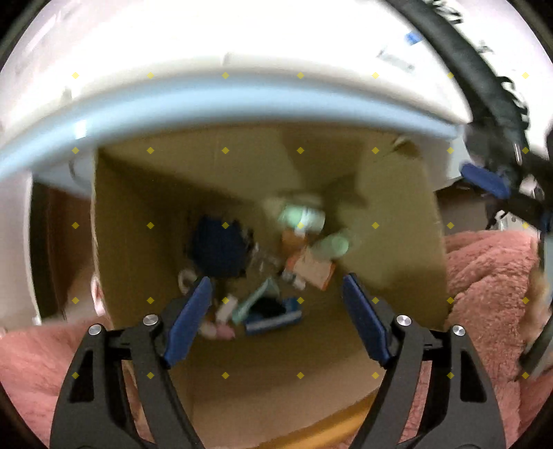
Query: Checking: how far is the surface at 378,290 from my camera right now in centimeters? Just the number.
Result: 34.3
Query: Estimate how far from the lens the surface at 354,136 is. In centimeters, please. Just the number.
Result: 22.5
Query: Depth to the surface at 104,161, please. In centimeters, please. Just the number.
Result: 13.3
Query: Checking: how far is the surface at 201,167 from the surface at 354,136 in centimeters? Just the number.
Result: 18.2
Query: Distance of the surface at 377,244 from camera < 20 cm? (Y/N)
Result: N
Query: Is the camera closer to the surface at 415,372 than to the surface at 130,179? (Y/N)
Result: Y
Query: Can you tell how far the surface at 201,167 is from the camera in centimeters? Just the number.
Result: 22.7
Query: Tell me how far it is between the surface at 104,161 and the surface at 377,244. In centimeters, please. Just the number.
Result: 38.7
